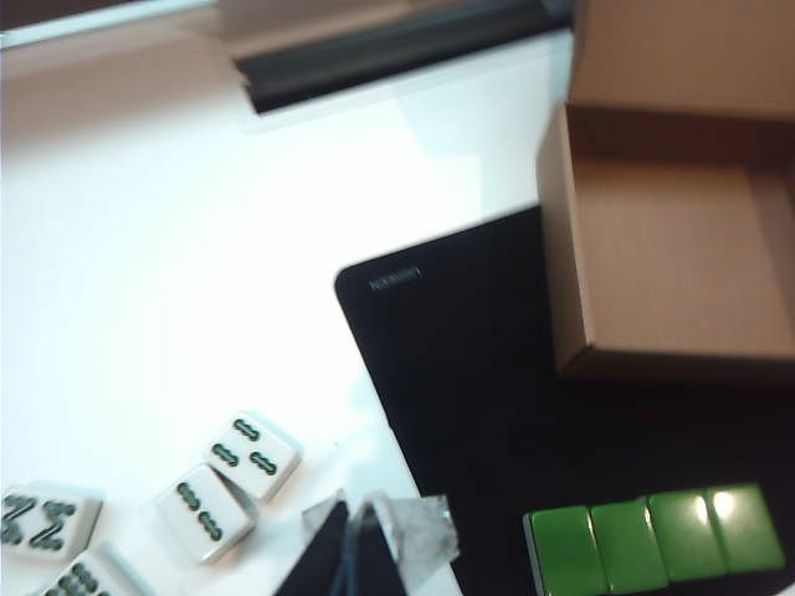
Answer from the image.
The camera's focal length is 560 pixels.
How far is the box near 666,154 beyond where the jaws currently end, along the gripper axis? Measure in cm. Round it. Ignoring sideways offset, the box near 666,154 is ahead of the fingertips along the gripper's pointing direction by 37 cm.
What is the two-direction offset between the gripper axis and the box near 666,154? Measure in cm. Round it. The in-plane displacement from the gripper axis to the box near 666,154 amounts to 20 cm to the right and 3 cm down.
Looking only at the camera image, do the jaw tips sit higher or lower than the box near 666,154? The jaw tips are lower in the camera image.
